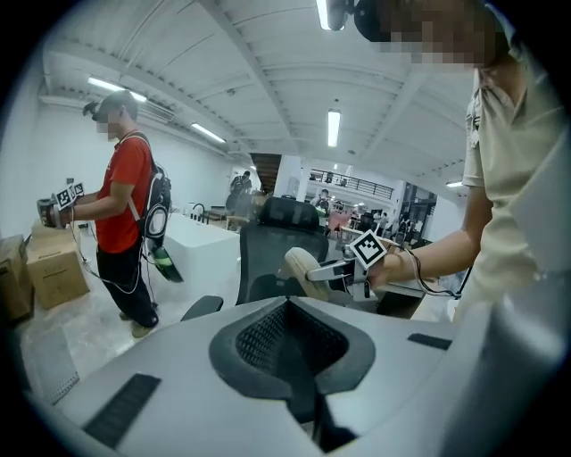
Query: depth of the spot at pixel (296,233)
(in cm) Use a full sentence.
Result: Seen from the camera, the spot at pixel (296,233) lies at a depth of 80.0 centimeters.
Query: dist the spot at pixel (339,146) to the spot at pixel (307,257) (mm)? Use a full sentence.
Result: The estimated distance from the spot at pixel (307,257) to the spot at pixel (339,146) is 3996 millimeters.
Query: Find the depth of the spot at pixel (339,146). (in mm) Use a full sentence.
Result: The estimated depth of the spot at pixel (339,146) from the camera is 3236 millimeters.
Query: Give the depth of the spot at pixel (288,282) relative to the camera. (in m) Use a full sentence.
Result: The range from the camera to the spot at pixel (288,282) is 0.723 meters.
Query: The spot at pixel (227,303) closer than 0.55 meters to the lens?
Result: Nope
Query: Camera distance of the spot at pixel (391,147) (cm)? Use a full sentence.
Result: The spot at pixel (391,147) is at a depth of 237.5 centimeters.
